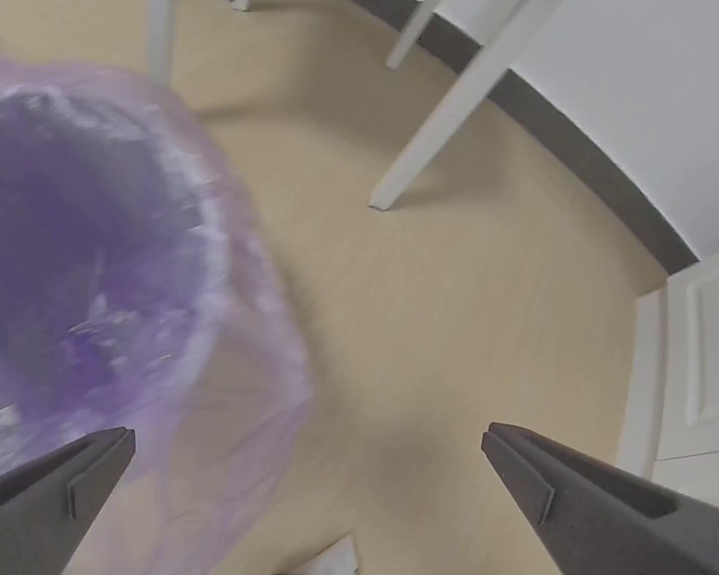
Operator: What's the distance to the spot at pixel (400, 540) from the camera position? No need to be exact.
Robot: The camera is separated from the spot at pixel (400, 540) by 40 centimetres.
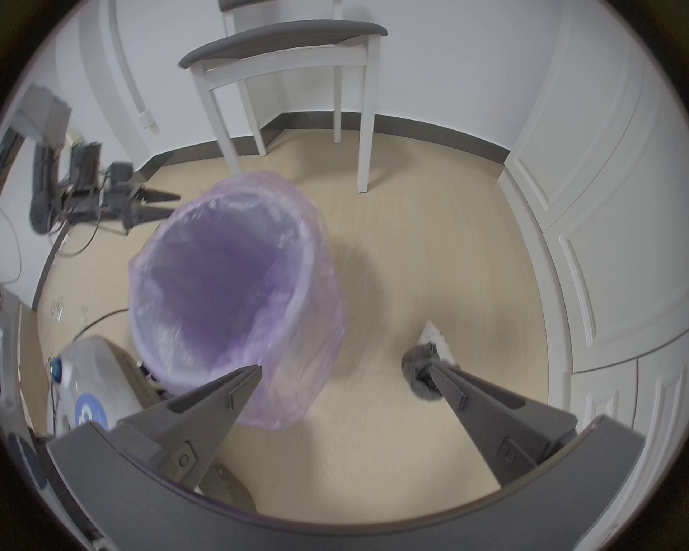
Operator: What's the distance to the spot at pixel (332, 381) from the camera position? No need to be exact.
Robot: The camera is separated from the spot at pixel (332, 381) by 32 centimetres.
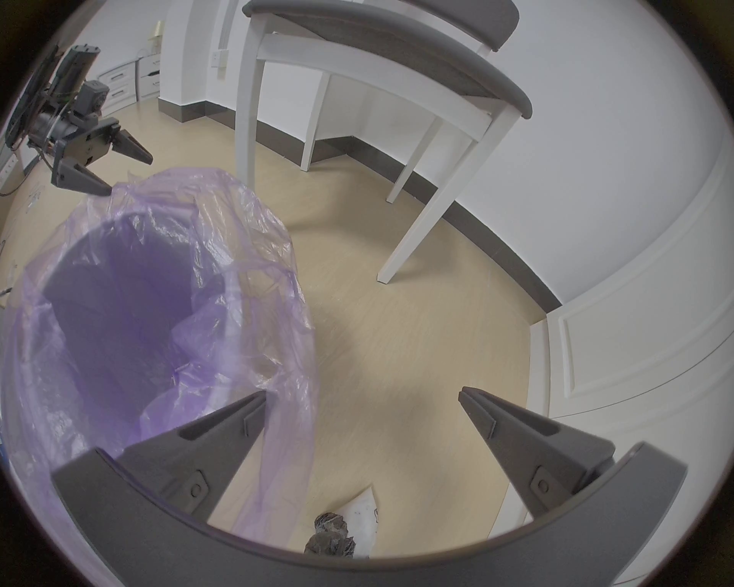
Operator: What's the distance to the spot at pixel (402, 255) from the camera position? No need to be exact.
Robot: The camera is separated from the spot at pixel (402, 255) by 40 centimetres.
